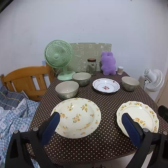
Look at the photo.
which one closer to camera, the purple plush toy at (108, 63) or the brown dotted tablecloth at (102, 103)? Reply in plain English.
I'd say the brown dotted tablecloth.

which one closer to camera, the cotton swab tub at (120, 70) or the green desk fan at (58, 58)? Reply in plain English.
I'd say the green desk fan.

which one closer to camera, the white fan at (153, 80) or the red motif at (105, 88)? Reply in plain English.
I'd say the red motif.

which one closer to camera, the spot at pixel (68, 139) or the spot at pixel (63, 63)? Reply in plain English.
I'd say the spot at pixel (68, 139).

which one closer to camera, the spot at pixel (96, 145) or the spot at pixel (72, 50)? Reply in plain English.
I'd say the spot at pixel (96, 145).

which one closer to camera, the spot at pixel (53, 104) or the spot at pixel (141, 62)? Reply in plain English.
I'd say the spot at pixel (53, 104).

